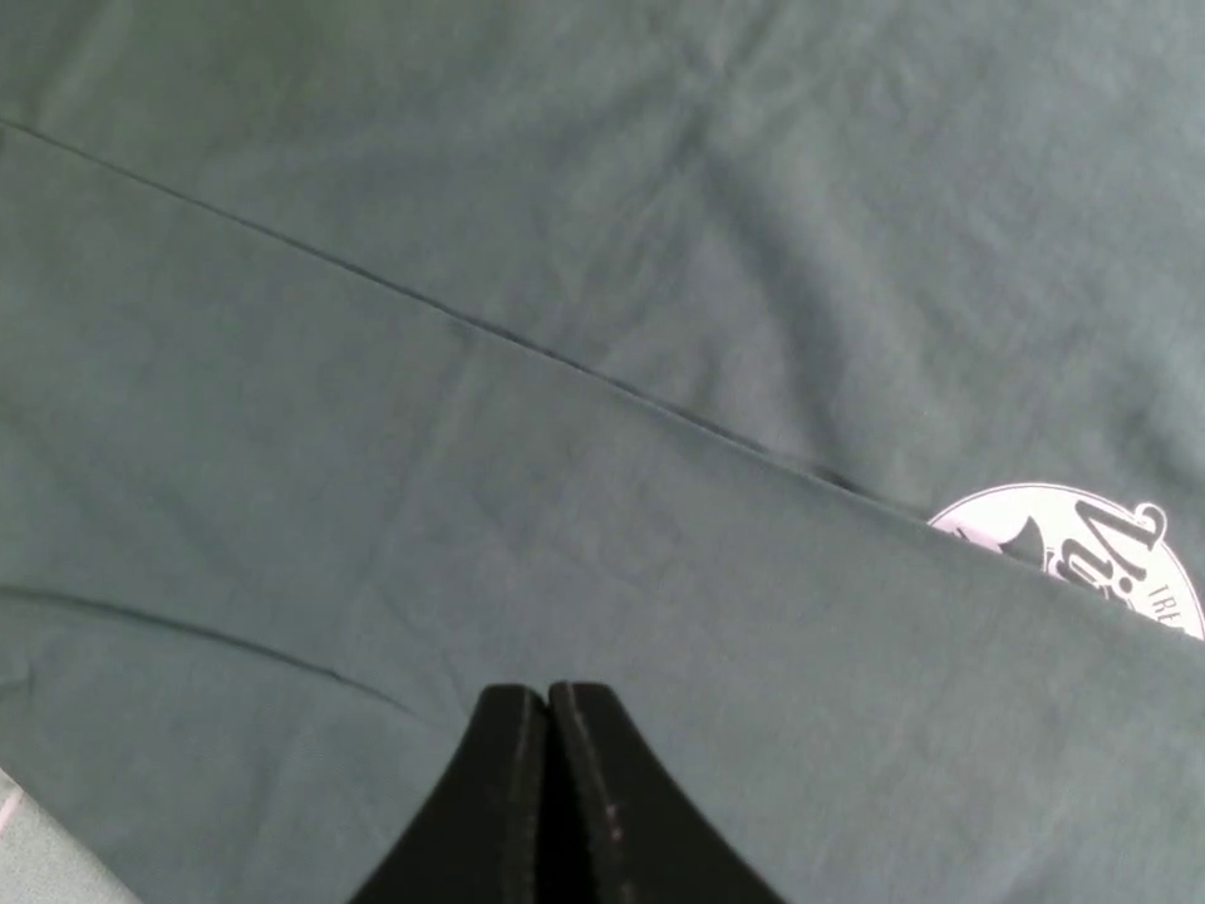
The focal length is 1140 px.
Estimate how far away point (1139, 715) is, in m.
0.292
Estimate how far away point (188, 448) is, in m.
0.310
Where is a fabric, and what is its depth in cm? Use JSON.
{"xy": [325, 362], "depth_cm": 31.1}
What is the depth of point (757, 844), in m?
0.291
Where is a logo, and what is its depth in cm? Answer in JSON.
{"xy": [1095, 544], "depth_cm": 29.8}
